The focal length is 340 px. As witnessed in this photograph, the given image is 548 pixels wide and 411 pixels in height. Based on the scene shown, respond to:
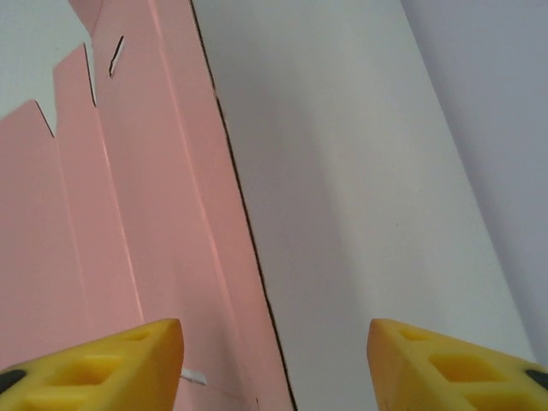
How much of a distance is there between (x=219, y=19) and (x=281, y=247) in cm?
31.7

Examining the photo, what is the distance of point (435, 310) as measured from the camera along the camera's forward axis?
0.41 m

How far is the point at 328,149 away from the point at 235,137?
12.5 cm

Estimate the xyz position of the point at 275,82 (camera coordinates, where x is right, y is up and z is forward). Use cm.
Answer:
(0.0, 16.2, 44.3)

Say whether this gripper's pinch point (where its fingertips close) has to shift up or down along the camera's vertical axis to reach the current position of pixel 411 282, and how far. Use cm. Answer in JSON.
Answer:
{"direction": "down", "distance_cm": 6.0}

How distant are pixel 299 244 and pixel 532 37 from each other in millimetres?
428

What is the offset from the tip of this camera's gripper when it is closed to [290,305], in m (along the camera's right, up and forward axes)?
(0.015, -0.069, 0.254)

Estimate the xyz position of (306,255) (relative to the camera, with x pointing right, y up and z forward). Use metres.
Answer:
(0.035, -0.056, 0.374)

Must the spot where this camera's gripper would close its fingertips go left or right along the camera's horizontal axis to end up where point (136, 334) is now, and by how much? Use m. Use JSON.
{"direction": "left", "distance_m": 0.035}

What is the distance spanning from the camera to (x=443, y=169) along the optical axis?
0.51 m

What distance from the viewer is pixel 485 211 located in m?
0.52

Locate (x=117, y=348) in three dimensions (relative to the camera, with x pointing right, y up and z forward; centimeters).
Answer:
(-3.5, -3.1, 7.3)

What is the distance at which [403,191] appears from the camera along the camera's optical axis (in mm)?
459

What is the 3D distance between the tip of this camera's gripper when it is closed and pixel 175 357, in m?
0.03

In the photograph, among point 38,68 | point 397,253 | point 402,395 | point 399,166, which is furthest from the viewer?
point 399,166

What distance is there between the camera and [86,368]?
0.07 metres

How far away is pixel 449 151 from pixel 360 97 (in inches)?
6.64

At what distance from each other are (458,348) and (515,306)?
1.635 ft

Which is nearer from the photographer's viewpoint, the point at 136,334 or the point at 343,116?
the point at 136,334

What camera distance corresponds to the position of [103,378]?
0.07m

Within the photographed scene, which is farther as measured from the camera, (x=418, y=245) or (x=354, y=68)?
(x=354, y=68)

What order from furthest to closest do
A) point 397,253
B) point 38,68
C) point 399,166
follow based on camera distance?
1. point 399,166
2. point 397,253
3. point 38,68

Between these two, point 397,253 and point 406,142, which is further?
point 406,142

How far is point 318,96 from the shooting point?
46.3cm

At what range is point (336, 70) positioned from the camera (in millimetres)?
494

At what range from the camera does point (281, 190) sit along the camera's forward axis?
39.0 cm

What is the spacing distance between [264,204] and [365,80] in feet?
0.91
